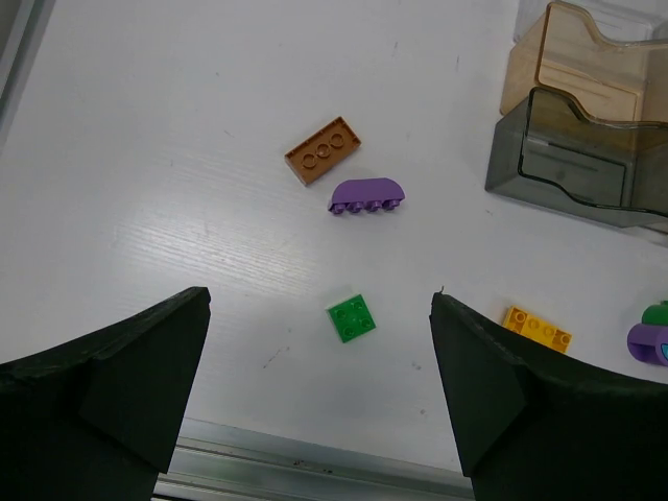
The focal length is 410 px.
- If this photo were placed immediately to the right of another photo, would the yellow lego at (520, 323) be closer to the join than to this photo's outer edge?
a. no
b. yes
- a. no
- If this shot were printed on clear film and looked at from the back, would the yellow lego at (520, 323) appear on the left or right of the green lego at (351, 317)?
a. right
b. left
- b. left
- Were the photo printed and hung upside down on a wall, which of the yellow lego at (520, 323) or the purple lego at (353, 195) would be seen nearer the ceiling?
a. the yellow lego
b. the purple lego
- a. the yellow lego
